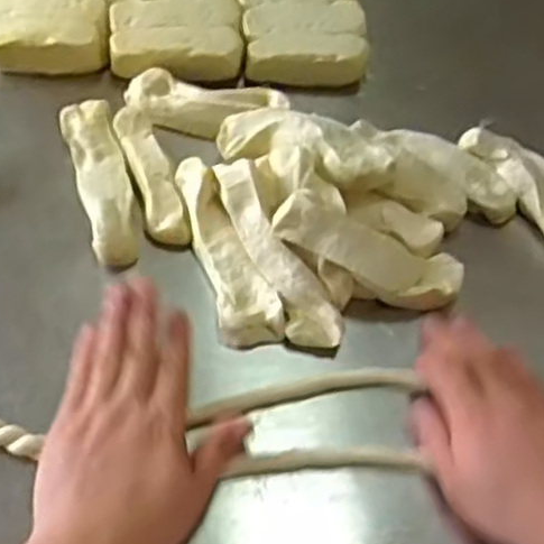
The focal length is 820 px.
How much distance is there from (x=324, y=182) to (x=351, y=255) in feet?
0.224

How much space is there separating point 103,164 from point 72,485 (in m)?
0.268

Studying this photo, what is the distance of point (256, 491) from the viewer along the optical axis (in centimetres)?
50.6

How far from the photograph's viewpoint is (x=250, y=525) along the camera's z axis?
1.627 ft

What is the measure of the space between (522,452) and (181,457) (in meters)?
0.204

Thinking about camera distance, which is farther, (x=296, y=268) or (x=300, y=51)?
(x=300, y=51)

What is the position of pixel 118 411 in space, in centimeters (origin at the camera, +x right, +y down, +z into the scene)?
(-9.6, 8.7, 50.1)

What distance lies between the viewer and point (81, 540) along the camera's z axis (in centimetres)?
43.3

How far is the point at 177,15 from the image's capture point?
69.3 cm

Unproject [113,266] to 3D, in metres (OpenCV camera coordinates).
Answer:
(-0.117, -0.003, 0.608)

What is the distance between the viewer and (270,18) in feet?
2.300

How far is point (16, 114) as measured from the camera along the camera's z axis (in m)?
0.682

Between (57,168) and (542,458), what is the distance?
417 millimetres

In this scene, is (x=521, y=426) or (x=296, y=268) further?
(x=296, y=268)

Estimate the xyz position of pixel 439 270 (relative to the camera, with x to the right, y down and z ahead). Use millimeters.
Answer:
(118, 1, 588)

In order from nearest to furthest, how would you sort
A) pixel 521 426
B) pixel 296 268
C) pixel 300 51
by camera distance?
pixel 521 426, pixel 296 268, pixel 300 51

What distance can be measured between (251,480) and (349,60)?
0.357 m

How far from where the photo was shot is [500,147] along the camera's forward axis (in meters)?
0.651

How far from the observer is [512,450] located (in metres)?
0.484

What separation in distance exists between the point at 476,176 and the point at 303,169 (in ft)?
0.456

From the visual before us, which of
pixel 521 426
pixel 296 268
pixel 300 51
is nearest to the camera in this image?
pixel 521 426

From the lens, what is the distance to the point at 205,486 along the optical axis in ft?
1.615
